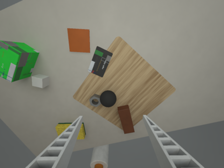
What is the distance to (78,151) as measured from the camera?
1679mm

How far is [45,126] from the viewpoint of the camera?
383 millimetres

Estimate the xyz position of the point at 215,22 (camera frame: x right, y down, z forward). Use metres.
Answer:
(0.286, -0.170, 0.241)

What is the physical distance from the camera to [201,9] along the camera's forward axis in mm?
232

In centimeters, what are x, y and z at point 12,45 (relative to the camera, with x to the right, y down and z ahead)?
(-25.2, -9.7, 22.1)

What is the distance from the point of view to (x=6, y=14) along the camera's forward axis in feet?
0.793

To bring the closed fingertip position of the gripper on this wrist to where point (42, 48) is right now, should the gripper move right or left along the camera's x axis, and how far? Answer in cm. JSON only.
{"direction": "left", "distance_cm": 21.8}

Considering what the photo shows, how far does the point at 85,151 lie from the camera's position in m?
1.672

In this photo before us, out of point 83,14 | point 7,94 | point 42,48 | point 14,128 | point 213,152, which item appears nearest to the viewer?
point 83,14

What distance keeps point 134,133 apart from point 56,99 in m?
0.356

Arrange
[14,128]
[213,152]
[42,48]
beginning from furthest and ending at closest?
[213,152], [14,128], [42,48]

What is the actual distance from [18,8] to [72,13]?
0.478 feet

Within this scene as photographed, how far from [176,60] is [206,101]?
21.1 cm

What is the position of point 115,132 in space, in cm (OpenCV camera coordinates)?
(1.5, 21.3, 38.8)

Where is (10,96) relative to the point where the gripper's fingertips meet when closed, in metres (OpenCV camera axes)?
(-0.388, 0.002, 0.217)

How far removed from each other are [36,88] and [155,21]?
0.445 meters

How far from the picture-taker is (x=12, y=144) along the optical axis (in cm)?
163.0

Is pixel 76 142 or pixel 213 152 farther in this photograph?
pixel 213 152

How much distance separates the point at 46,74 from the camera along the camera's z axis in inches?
11.83

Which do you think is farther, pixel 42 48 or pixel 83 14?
pixel 42 48

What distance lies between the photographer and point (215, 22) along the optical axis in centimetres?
24.1

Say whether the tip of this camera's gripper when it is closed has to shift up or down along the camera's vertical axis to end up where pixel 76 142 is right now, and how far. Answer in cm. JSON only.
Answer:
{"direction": "down", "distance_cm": 23.6}

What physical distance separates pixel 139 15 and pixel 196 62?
0.753 ft

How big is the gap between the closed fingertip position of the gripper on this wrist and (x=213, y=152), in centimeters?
272.4

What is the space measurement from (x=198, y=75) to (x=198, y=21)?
0.164m

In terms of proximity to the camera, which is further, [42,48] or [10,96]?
[10,96]

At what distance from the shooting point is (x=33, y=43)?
10.49 inches
